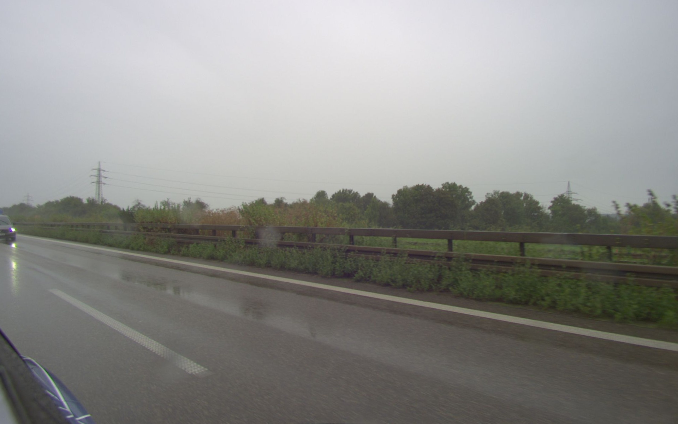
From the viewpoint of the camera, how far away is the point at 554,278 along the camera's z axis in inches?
223

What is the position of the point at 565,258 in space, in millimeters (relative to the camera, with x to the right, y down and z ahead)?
(3756, 744, 5697)

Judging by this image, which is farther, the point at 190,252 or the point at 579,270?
the point at 190,252

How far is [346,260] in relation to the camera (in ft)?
28.2

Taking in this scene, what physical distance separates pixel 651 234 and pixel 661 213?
37 centimetres

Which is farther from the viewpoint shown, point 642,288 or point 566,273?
point 566,273

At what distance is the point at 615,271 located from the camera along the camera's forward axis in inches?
211

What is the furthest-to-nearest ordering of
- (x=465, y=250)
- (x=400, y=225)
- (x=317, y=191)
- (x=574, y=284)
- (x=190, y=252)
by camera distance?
(x=190, y=252) → (x=317, y=191) → (x=400, y=225) → (x=465, y=250) → (x=574, y=284)

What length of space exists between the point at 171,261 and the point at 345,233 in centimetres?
654

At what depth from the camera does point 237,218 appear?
45.7ft

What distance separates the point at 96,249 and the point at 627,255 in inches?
765

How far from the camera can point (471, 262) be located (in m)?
6.51

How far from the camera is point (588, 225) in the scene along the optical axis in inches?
246

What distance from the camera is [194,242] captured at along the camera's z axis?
44.0 feet

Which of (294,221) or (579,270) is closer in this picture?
(579,270)

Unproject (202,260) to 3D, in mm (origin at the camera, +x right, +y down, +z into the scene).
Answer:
(-4500, 1653, 12037)

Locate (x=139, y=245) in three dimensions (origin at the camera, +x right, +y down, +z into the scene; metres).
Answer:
(-8.84, 1.55, 16.03)

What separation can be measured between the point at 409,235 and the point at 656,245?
4065 mm

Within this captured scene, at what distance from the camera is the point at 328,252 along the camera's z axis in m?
8.74

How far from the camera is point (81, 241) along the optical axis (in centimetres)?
2133

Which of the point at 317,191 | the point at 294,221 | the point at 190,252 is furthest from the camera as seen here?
the point at 190,252

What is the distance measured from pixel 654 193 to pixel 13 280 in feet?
43.0

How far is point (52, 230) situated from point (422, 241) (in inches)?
1202
